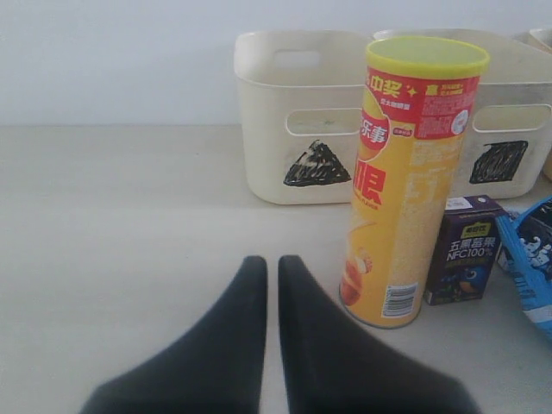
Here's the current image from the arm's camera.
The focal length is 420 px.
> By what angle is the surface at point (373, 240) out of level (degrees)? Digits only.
86
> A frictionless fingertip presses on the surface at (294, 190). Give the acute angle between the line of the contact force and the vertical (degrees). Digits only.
84
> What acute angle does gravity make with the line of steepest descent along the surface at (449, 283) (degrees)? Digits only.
2
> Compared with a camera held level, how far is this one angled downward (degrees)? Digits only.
34
